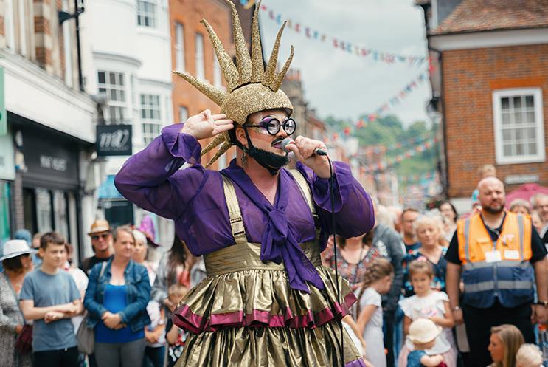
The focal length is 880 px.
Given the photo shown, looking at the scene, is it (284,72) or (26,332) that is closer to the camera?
(284,72)

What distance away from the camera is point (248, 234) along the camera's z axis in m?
3.81

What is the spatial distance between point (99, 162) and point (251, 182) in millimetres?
13089

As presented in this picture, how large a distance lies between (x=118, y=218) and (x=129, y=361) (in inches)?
510

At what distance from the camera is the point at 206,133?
3770 millimetres

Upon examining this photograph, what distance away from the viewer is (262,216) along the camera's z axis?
152 inches

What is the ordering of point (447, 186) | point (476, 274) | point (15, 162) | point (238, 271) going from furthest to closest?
point (447, 186) > point (15, 162) > point (476, 274) > point (238, 271)

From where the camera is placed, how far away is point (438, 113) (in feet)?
93.5

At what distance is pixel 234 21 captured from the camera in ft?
13.5

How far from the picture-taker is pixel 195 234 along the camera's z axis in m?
3.86

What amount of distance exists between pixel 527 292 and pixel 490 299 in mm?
293

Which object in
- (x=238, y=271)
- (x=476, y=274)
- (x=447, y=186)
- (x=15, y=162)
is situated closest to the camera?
(x=238, y=271)

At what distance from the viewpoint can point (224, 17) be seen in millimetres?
28125

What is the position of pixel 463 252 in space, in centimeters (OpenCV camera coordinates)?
(152, 56, 707)

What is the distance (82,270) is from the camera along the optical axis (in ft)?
29.3

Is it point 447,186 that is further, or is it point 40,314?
point 447,186

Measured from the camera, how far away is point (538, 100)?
20188mm

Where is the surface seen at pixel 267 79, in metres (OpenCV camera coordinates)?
(-0.03, -0.48, 4.05)

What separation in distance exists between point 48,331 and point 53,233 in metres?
0.85

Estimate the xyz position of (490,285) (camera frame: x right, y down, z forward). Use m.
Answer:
(1.70, 0.80, 6.90)

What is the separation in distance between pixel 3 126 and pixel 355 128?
74.4ft

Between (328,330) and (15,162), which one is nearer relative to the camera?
(328,330)

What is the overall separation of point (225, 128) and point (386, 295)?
4.37 metres
